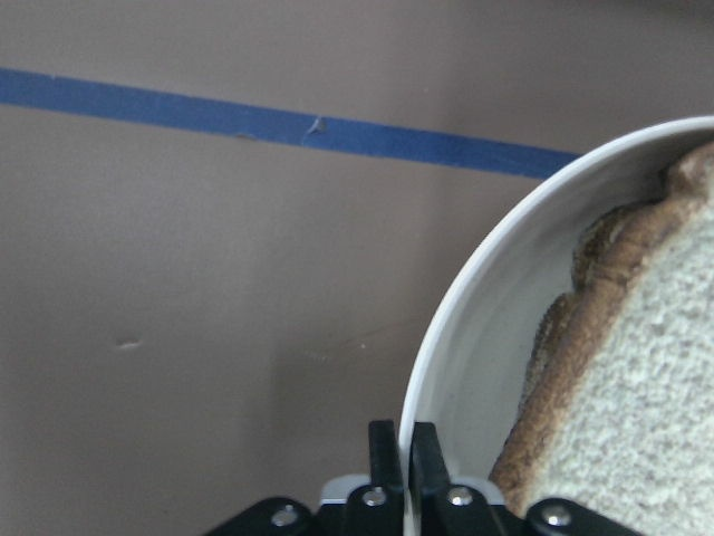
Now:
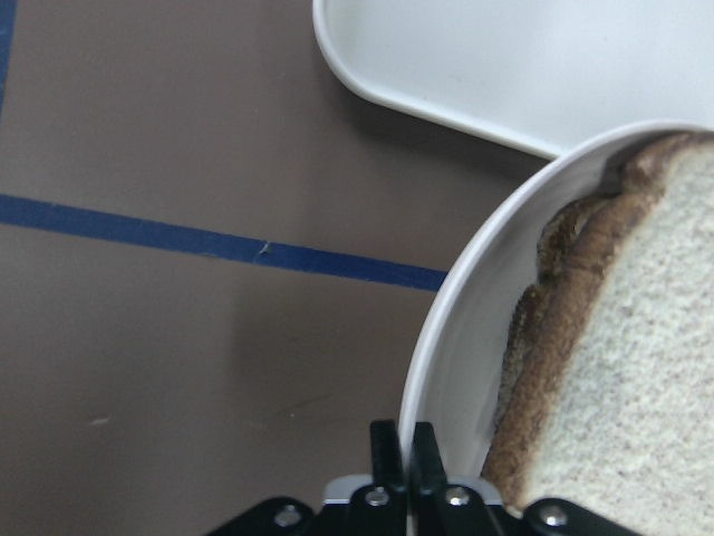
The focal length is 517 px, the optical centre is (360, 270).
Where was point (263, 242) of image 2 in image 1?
[313, 117]
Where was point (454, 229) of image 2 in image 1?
[582, 92]
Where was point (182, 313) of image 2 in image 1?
[216, 212]
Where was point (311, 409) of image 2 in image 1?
[389, 340]
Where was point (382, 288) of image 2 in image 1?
[478, 179]
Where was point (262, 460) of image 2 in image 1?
[329, 403]
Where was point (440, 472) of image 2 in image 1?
on the gripper
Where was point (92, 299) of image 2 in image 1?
[108, 195]
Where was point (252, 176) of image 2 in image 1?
[293, 28]
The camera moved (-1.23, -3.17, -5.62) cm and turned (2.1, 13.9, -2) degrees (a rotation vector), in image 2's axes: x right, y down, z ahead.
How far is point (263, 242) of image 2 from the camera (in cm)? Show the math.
Match in image 1: (313, 117)
Lens distortion: small
With the camera's turn undone = (313, 117) rotated by (-2.1, -13.9, 2) degrees = (188, 126)
Parallax in y = 126 − 242 = -116 px
Pixels from centre = 126 − 270 = -144 px
Depth = (focal length × move down − pixels from centre × move ahead) / parallax = (517 × (-3.17) − (-144) × (-5.62)) / (-116) = (-1638.89 − 809.28) / (-116) = -2448.17 / (-116) = 21.1 cm
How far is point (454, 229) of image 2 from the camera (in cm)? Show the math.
Match in image 1: (582, 92)
Lens distortion: small
With the camera's turn undone = (582, 92) rotated by (-2.1, -13.9, 2) degrees = (449, 130)
Parallax in y = 130 − 229 = -99 px
Pixels from centre = 130 − 270 = -140 px
Depth = (focal length × move down − pixels from centre × move ahead) / parallax = (517 × (-3.17) − (-140) × (-5.62)) / (-99) = (-1638.89 − 786.8) / (-99) = -2425.69 / (-99) = 24.5 cm
